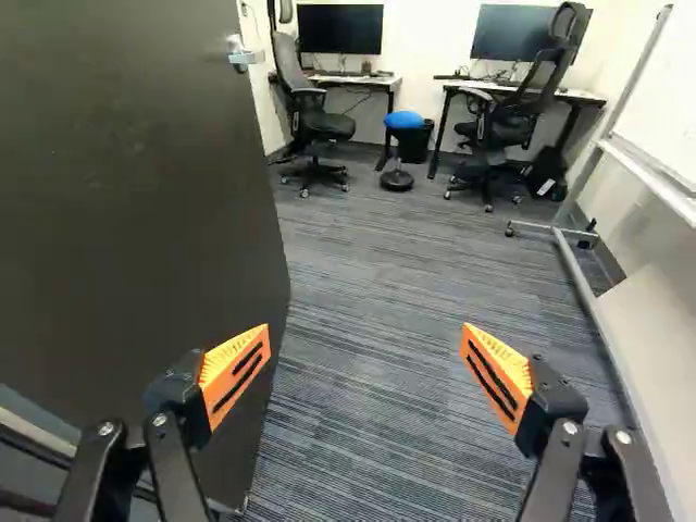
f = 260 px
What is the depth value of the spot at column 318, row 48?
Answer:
249.1 cm
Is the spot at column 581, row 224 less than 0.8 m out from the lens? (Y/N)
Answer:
N
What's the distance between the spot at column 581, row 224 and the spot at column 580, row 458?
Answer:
246.6 cm
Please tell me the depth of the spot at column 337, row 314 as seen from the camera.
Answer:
129.8 cm
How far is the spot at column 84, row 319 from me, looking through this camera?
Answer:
29.3 cm
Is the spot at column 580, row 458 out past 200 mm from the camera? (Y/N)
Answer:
N
